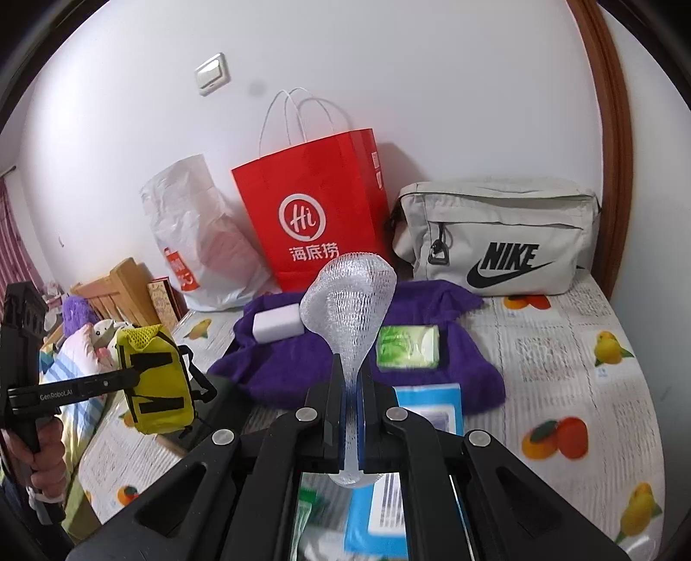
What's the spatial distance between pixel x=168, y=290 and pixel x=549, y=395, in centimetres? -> Close to 106.1 cm.
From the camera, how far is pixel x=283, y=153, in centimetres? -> Maybe 36.2 cm.
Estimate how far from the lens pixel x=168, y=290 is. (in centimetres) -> 79.4 cm.
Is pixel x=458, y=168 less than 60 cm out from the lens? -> Yes.
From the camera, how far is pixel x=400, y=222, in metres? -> 0.452 m.
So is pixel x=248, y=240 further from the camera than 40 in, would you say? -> No.
